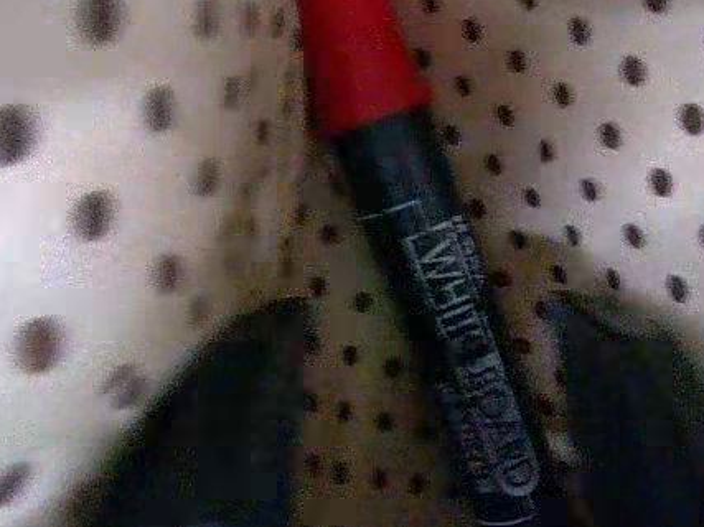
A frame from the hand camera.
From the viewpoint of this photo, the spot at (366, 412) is 0.130 m away.
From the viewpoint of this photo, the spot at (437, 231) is 0.112 m away.
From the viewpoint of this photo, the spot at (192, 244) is 0.078 m away.
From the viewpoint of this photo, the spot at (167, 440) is 0.072 m away.
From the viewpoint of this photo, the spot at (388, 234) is 0.114 m away.
